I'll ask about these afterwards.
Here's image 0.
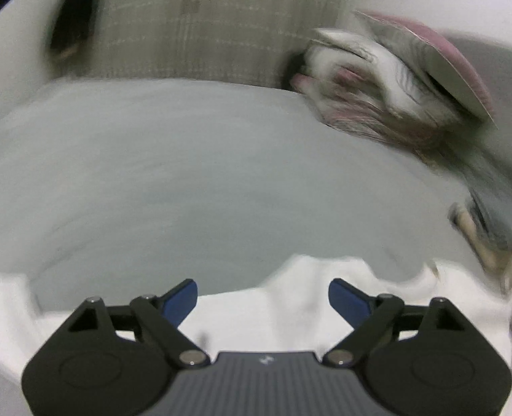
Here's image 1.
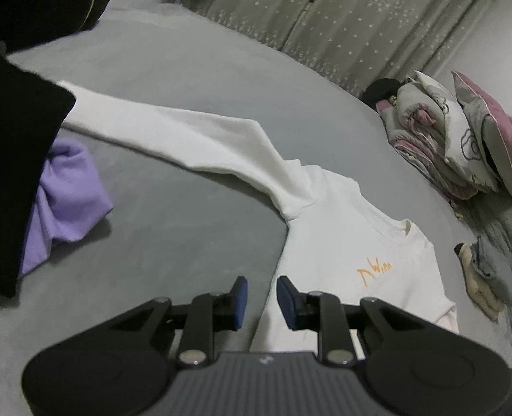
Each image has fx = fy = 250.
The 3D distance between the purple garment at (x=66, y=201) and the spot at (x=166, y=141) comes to 146 millimeters.
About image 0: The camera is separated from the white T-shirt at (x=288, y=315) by 202 millimeters.
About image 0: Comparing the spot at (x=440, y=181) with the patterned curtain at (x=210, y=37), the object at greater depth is the patterned curtain at (x=210, y=37).
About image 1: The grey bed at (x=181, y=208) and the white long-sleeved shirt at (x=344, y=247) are 186 millimeters apart.
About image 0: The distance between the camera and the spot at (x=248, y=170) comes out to 420 millimeters.
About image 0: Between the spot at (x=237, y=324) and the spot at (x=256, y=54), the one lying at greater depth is the spot at (x=256, y=54).
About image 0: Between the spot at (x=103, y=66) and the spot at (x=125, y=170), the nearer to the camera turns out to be the spot at (x=125, y=170).
